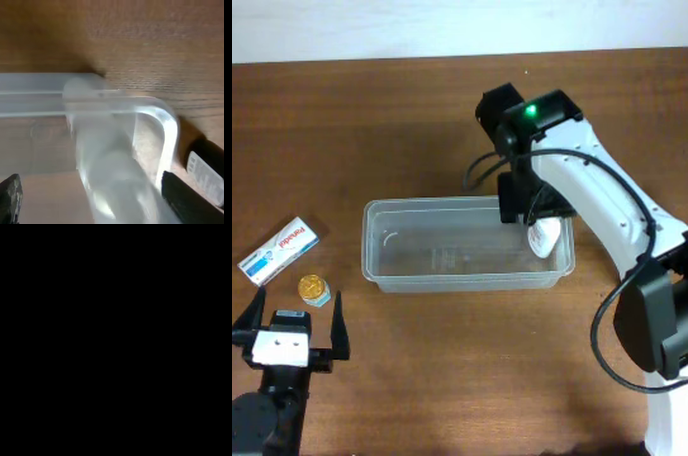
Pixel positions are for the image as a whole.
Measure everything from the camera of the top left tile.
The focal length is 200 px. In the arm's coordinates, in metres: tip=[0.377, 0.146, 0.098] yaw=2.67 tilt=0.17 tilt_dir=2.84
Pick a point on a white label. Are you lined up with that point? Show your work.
White label: at (220, 177)
Where the gripper would land: (66, 103)
Offset right in the picture ≈ 0.142 m
Offset up in the picture ≈ -0.062 m
Picture right, in the arm's axes = (cos(yaw), sin(yaw)) = (cos(2.67), sin(2.67)) = (-0.891, 0.454)
Picture up, in the arm's axes = (-sin(yaw), cos(yaw)) = (-0.454, -0.891)
Move = offset right × picture right + offset up × picture up = 0.142 × (-0.891, 0.454) + (-0.062) × (-0.454, -0.891) = (-0.098, 0.120) m
Goal = tip + move = (0.377, 0.146) + (-0.098, 0.120) = (0.279, 0.266) m
Distance to move = √((-0.098)² + 0.120²) = 0.155 m
Lined up (within 0.02 m)? 0.155 ≥ 0.02, so no
